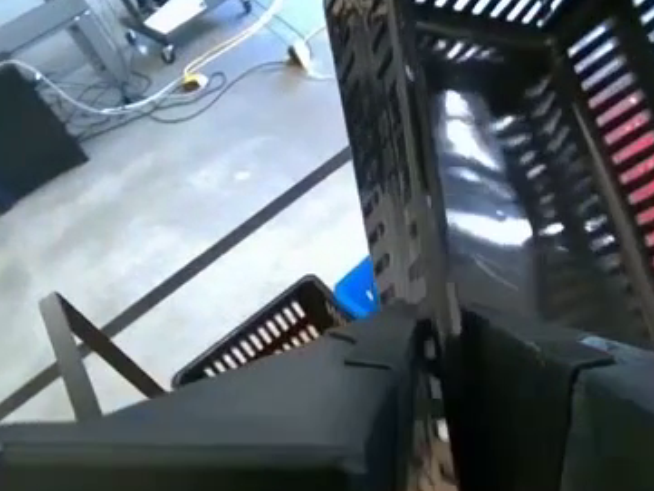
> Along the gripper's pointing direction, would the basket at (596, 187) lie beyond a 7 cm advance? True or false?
True
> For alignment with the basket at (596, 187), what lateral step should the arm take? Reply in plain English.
About 7.8 cm right, I think.
